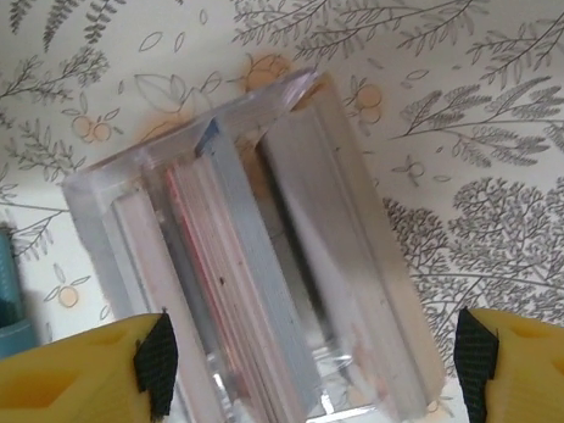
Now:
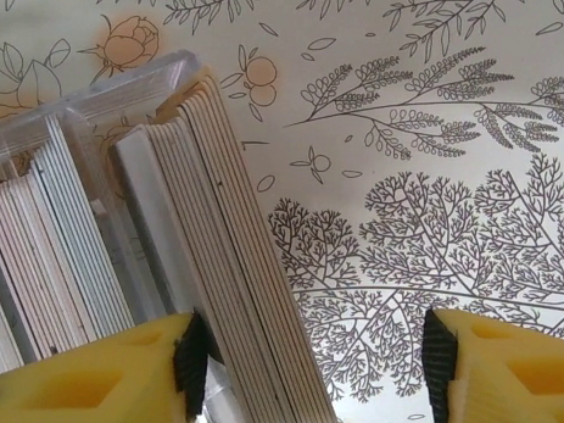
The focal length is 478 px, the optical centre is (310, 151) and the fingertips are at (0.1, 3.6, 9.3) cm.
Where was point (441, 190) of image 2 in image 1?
[517, 193]
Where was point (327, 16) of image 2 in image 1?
[421, 53]
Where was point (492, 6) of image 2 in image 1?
[556, 44]
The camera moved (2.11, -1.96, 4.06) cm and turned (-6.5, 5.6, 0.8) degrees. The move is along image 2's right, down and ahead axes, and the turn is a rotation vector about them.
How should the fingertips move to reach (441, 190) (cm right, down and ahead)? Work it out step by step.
In image 1: (517, 193)
Lens distortion: small
Without the rotation = (517, 193) rotated by (6.5, -5.6, -0.8) degrees = (463, 136)
Parallax in y = 136 - 190 = -54 px
Pixels from centre = 136 - 151 = -15 px
Depth = (focal length × move down - pixels from centre × move ahead) / parallax = (478 × (-1.96) - (-15) × 4.06) / (-54) = (-936.88 - (-60.9)) / (-54) = -875.98 / (-54) = 16.2 cm
Right of the camera = (x - centre x) × depth / focal length = (441 - 310) × 16.2 / 478 = 4.4 cm
Down from the camera = (y - centre y) × depth / focal length = (190 - 151) × 16.2 / 478 = 1.3 cm
Offset = (right, down, depth) - fingertips = (4.4, 1.3, 16.2) - (0.1, 3.6, 9.3) = (4.3, -2.3, 6.9) cm
Would the fingertips close on that exact spot? no
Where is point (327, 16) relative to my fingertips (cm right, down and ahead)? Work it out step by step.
In image 1: (421, 53)
Lens distortion: small
Without the rotation = (421, 53) rotated by (6.5, -5.6, -0.8) degrees = (373, -4)
Parallax in x = 373 - 327 = 46 px
Pixels from centre = 373 - 310 = 63 px
Depth = (focal length × move right - pixels from centre × move ahead) / parallax = (478 × 2.11 - 63 × 4.06) / 46 = (1008.58 - 255.78) / 46 = 752.8 / 46 = 16.4 cm
Right of the camera = (x - centre x) × depth / focal length = (327 - 310) × 16.4 / 478 = 0.6 cm
Down from the camera = (y - centre y) × depth / focal length = (16 - 151) × 16.4 / 478 = -4.6 cm
Offset = (right, down, depth) - fingertips = (0.6, -4.6, 16.4) - (0.1, 3.6, 9.3) = (0.5, -8.2, 7.1) cm
Would the fingertips close on that exact spot? no
